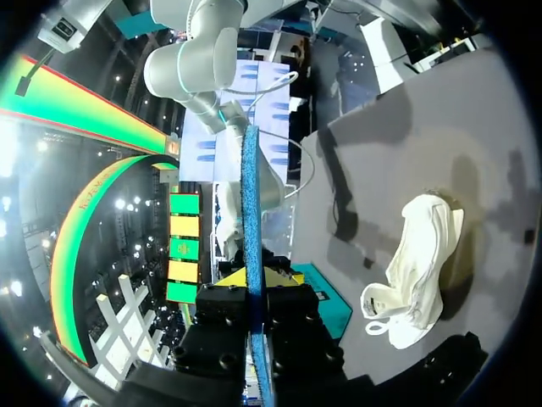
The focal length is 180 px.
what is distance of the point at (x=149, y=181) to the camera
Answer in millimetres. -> 6337 millimetres
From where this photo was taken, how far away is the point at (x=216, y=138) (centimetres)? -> 210.5 centimetres
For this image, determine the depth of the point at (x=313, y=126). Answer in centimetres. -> 258.0 centimetres
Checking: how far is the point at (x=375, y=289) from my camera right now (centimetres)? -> 20.1 centimetres
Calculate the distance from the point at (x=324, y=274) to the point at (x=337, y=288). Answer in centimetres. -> 10.9 centimetres
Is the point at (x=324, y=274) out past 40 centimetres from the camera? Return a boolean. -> true
